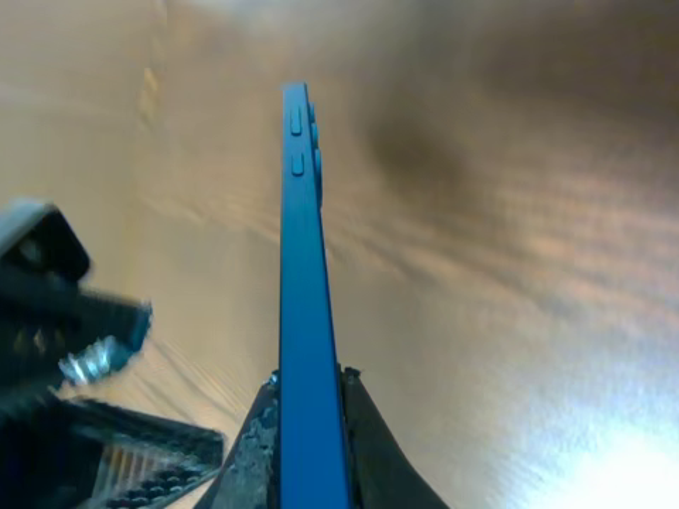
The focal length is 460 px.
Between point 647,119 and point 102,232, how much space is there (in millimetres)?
730

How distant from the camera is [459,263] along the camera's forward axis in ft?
0.908

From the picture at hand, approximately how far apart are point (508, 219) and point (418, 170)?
7.2cm

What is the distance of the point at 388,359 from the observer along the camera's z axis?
31.1 cm

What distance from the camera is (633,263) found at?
0.212m

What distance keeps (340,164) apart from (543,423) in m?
0.222

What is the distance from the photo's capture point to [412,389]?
295 mm

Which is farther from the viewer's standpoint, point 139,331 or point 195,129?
point 195,129

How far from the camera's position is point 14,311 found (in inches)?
4.51

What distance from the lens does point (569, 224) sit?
0.764ft

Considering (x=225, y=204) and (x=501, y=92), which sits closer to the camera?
(x=501, y=92)

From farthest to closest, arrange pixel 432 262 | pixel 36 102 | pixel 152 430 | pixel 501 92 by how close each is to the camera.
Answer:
pixel 36 102 > pixel 432 262 > pixel 501 92 > pixel 152 430

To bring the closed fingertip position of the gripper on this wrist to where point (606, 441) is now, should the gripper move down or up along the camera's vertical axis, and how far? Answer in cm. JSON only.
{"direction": "down", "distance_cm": 4.9}

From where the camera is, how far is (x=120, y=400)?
72.6 cm

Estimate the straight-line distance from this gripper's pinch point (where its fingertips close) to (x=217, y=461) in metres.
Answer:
0.090

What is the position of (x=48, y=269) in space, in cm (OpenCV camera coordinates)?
(-12.7, 0.6, 18.9)

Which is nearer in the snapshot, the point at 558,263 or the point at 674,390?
the point at 674,390

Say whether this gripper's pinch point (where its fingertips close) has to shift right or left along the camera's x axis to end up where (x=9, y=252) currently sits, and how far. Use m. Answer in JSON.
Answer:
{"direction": "left", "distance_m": 0.123}

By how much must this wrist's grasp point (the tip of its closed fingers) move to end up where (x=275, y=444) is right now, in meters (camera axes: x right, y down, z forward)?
(-0.001, -0.005, -0.025)

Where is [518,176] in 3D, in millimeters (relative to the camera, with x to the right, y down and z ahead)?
(95, -42, 253)

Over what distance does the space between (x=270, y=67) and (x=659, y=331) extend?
0.384 m

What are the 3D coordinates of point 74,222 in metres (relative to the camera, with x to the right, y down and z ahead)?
(-0.420, -0.051, 0.690)

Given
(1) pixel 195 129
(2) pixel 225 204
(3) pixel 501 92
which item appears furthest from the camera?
(1) pixel 195 129

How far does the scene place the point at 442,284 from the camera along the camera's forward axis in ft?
0.931

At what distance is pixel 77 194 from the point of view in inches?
27.03

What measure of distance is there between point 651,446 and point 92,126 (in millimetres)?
760

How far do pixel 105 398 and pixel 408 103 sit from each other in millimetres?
742
